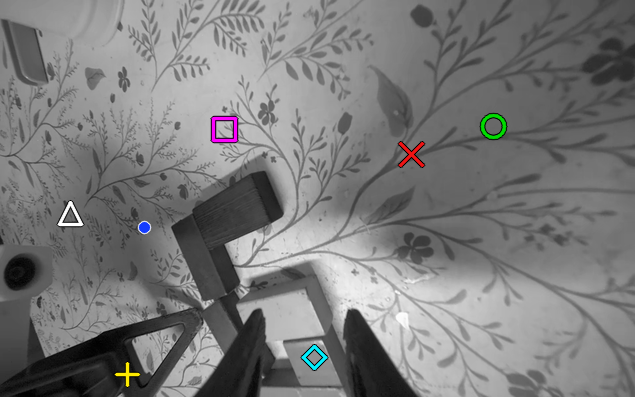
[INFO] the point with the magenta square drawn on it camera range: 15 cm
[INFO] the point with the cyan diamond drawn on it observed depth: 13 cm
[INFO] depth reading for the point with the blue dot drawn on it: 21 cm
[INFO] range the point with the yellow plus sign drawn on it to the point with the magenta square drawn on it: 19 cm
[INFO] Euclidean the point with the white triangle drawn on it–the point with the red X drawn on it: 38 cm
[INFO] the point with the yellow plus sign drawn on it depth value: 17 cm
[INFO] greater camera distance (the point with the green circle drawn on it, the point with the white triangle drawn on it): the point with the white triangle drawn on it
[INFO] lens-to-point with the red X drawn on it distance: 10 cm
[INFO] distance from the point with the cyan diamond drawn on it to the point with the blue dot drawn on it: 18 cm
